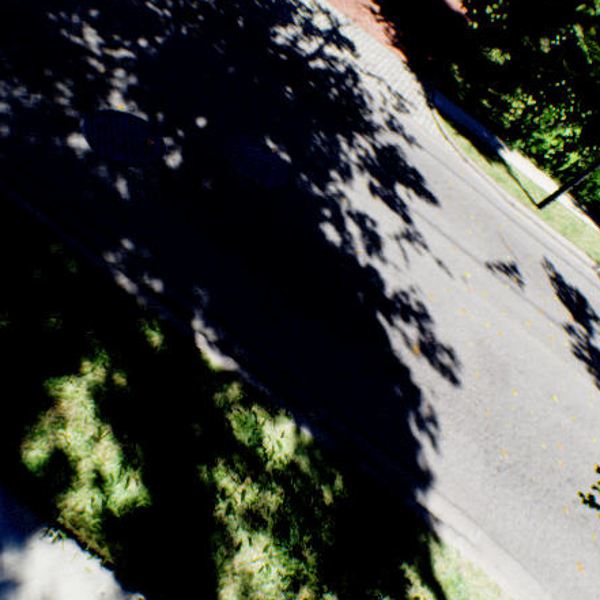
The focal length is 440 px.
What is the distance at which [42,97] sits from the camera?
5.37 meters

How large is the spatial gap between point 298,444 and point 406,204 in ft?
18.6

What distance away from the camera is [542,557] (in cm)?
584

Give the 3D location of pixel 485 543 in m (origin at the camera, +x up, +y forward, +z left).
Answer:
(-2.79, 5.52, -2.11)

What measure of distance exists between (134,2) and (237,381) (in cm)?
759

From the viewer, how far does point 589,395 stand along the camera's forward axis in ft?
27.6

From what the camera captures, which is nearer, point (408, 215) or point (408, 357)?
point (408, 357)

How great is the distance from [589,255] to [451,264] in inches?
231

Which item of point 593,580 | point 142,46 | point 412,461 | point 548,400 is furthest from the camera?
point 548,400

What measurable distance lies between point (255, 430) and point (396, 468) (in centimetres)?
192

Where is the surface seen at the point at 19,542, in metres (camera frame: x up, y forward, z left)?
(-1.75, 3.13, 2.04)

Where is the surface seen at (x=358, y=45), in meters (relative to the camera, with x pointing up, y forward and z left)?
(7.27, 12.09, -1.65)

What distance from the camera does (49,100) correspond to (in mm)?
5407

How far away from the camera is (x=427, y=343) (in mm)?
6872

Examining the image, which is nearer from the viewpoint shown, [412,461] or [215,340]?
[215,340]

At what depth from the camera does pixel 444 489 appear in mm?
5622

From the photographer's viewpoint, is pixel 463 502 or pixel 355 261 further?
pixel 355 261

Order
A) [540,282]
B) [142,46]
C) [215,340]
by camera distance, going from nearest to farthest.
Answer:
[215,340], [142,46], [540,282]

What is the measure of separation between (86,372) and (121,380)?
13.0 inches

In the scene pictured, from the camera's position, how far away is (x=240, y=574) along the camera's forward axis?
382 centimetres

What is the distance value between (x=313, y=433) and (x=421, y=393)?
202cm

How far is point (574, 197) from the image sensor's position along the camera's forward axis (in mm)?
14012

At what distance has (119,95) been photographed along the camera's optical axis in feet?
20.1
